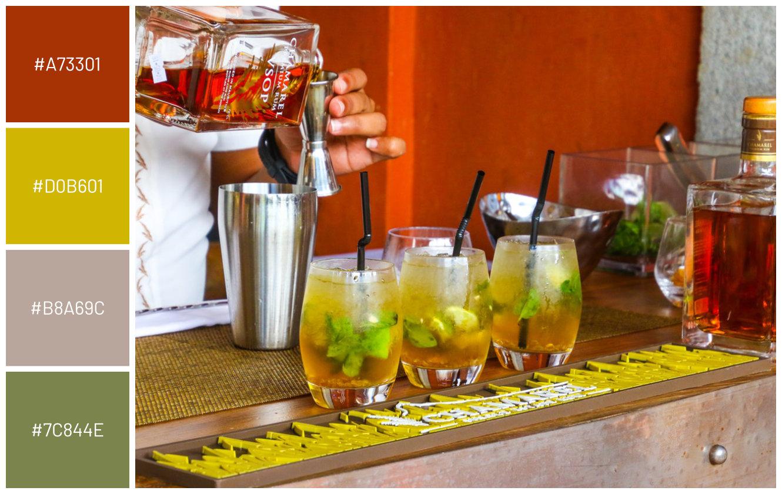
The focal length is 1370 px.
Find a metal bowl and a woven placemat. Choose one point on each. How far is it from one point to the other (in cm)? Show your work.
Metal bowl: pixel (550, 223), depth ≈ 138.5 cm
Woven placemat: pixel (269, 372), depth ≈ 110.1 cm
Difference across the image ≈ 28.8 cm
Depth difference = 138.5 - 110.1 = 28.4 cm
Distance = √(difference across the image² + depth difference²) = √(28.8² + 28.4²) = 40.4 cm
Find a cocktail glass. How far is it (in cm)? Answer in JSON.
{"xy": [351, 332], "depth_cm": 96.9}
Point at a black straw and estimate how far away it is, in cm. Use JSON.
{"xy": [534, 242], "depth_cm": 108.4}
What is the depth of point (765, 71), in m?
1.690
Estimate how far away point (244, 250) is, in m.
1.147
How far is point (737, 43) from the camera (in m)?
1.721
